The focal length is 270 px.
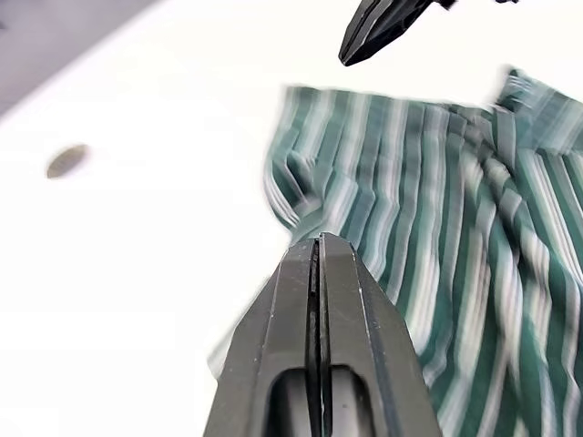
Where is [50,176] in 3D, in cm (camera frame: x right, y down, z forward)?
(-26.0, -6.0, 28.4)

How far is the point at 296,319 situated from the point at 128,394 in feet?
0.602

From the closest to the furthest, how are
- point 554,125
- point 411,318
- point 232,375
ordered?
point 232,375 → point 411,318 → point 554,125

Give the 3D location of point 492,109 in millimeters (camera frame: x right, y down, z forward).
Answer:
(180, -118, 261)

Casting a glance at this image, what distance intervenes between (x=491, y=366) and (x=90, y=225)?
0.328 metres

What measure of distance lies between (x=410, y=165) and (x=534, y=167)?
3.73 inches

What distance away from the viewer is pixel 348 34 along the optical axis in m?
0.189

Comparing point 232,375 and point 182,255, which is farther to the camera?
point 182,255

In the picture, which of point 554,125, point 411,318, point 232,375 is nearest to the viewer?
point 232,375

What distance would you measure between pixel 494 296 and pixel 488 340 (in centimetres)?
2.9

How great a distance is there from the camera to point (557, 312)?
170mm

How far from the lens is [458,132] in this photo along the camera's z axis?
255 millimetres

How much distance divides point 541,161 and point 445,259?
0.415 ft

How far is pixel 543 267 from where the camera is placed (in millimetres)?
181

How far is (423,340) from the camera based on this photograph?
0.170 meters

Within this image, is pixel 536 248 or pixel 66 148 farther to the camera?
pixel 66 148

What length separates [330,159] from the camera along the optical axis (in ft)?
0.813

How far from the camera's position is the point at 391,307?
0.063 metres

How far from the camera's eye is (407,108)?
0.279 metres

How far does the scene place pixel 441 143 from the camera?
9.95 inches

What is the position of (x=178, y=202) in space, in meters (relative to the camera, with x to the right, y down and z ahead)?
(-0.114, -0.029, 0.256)

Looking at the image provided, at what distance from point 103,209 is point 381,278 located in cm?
25.6

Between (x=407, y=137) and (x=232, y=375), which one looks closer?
(x=232, y=375)
